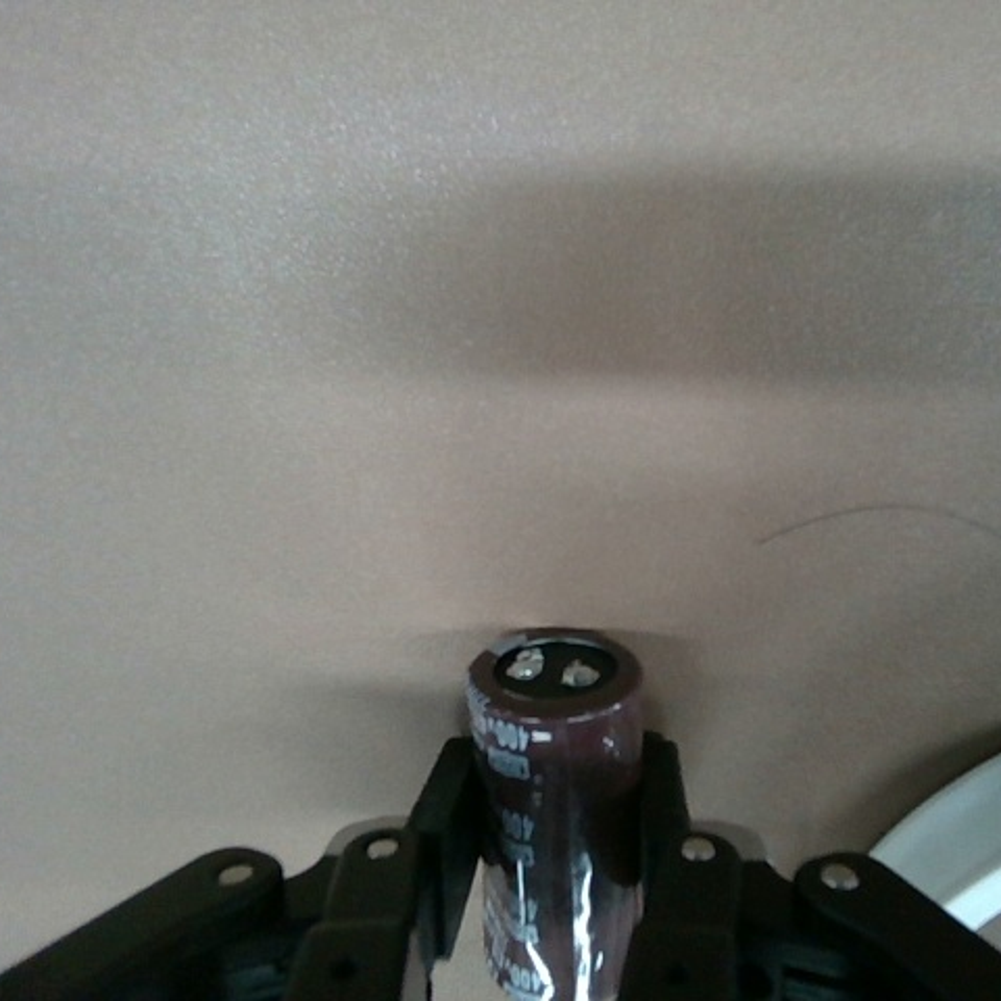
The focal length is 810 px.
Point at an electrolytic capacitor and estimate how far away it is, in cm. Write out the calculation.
Position in the image: (557, 764)
Edges: (491, 814), (637, 814)
Apparent size = 637 - 491 = 146 px
True size ≈ 2.5 cm
Depth = focal length × true size / apparent size = 810 × 2.5 / 146 = 13.9 cm
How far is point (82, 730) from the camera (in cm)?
15.9
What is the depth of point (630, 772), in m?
0.137
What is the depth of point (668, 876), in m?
0.110
